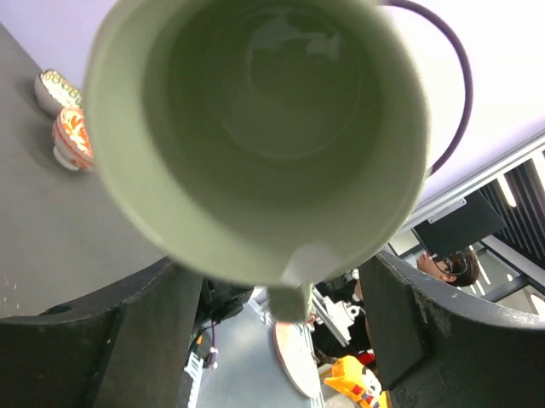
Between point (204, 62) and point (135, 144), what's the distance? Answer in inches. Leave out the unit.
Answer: 1.9
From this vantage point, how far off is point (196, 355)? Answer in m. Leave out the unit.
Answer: 0.552
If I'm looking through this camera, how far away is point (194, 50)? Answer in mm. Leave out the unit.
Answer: 116
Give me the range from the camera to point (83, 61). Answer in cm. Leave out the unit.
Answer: 67.8
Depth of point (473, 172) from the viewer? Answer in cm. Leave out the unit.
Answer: 82.5
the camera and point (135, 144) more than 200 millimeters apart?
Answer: Nope
